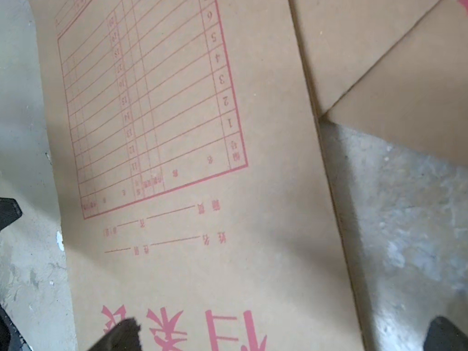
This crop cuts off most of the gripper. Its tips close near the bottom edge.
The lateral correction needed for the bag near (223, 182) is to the left.
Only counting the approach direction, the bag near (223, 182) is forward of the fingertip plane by 0.069 m.
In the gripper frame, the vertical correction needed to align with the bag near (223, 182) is 0.011 m up.
